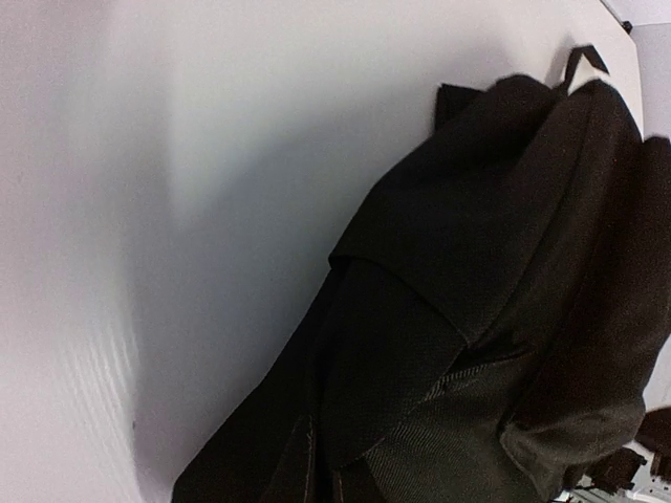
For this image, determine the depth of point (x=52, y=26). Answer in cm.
9.6 cm
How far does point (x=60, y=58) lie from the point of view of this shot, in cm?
10.2 cm
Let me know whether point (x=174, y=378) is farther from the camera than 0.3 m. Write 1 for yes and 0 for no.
0
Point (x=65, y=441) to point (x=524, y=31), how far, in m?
0.413 m
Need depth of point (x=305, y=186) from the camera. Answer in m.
0.163 m
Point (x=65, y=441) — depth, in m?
0.123 m
